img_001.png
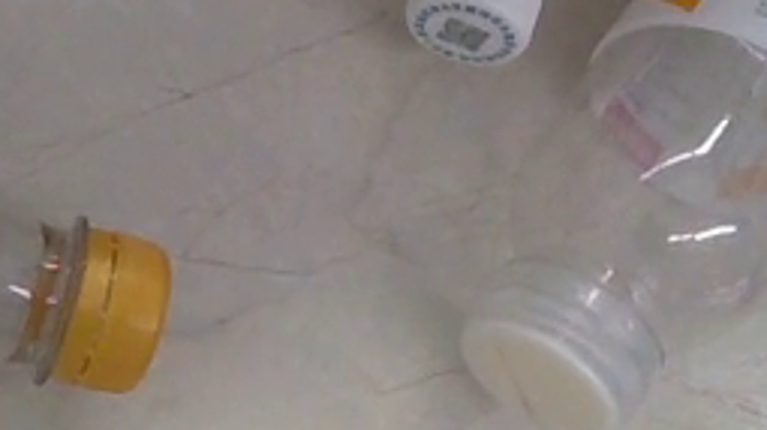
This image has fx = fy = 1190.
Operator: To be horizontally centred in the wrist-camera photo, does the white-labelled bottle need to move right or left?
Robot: left
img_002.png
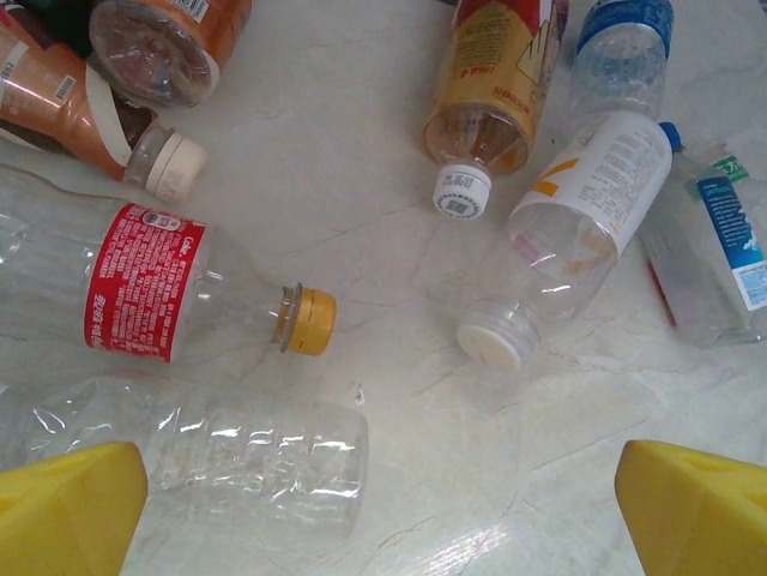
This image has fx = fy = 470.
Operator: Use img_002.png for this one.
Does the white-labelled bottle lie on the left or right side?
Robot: right
